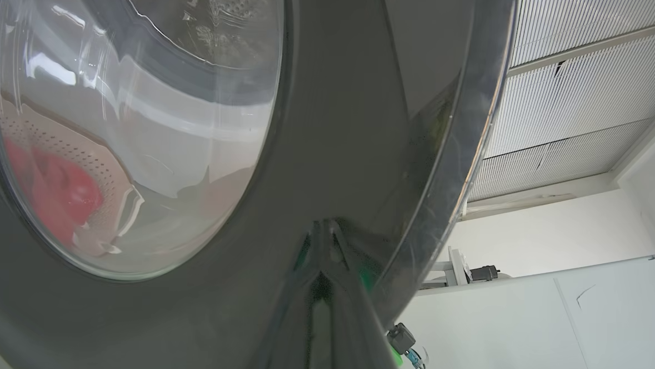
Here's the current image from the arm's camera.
<question>What's the length of the vector from pixel (x=605, y=202) to pixel (x=592, y=321) in m? Number only.</question>
<answer>1.42</answer>
<question>Q: distance between pixel (x=586, y=91) and pixel (x=536, y=175) in m? Number only.</question>
<answer>0.87</answer>
<question>Is pixel (x=516, y=344) located more distant from the camera compared to pixel (x=536, y=175)?</question>
<answer>Nope.</answer>
